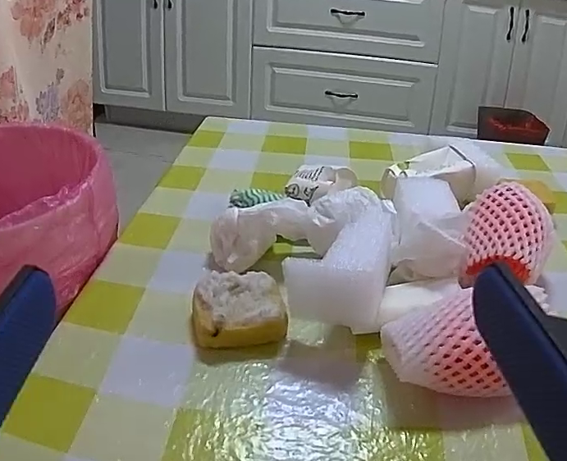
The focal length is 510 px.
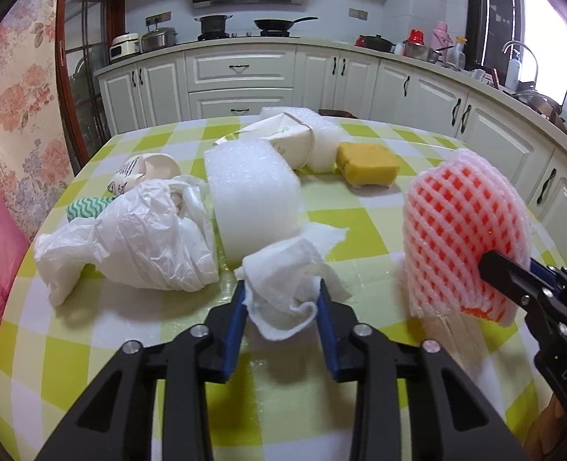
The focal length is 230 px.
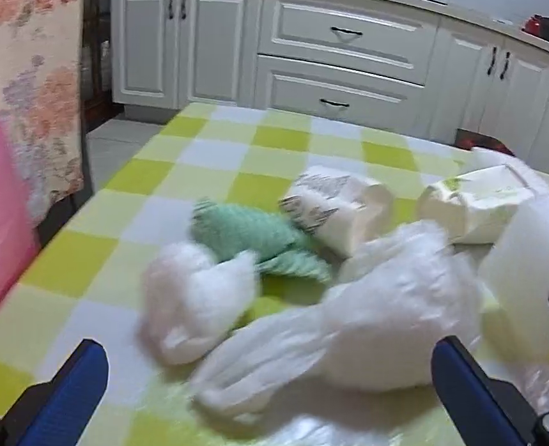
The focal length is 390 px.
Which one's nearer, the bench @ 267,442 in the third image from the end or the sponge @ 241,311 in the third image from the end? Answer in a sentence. The bench is closer to the camera.
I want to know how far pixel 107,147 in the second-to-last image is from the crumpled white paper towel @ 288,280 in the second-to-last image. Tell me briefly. Approximately 416 mm.
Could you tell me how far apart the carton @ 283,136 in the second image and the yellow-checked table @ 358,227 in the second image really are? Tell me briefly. Around 106 mm.
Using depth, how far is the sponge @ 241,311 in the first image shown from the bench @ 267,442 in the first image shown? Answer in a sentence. It comes to 103 mm.
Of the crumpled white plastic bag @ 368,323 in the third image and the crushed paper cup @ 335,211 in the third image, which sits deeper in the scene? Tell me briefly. Looks like the crushed paper cup.
